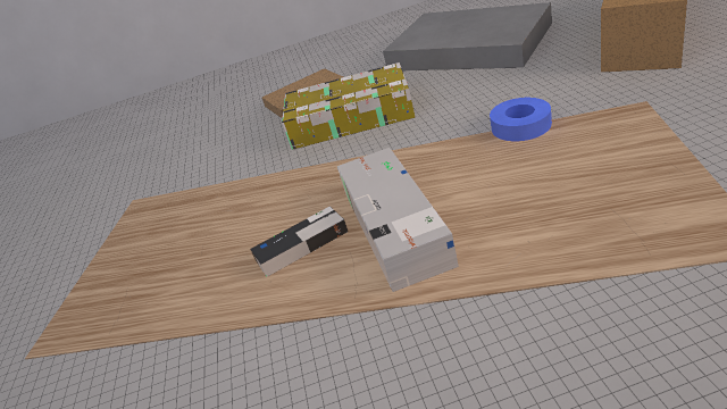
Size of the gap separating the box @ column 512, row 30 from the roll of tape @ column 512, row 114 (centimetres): 13.0
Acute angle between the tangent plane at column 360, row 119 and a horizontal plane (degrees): 90
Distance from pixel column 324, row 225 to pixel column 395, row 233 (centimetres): 9.6
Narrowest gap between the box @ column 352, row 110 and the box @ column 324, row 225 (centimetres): 18.0
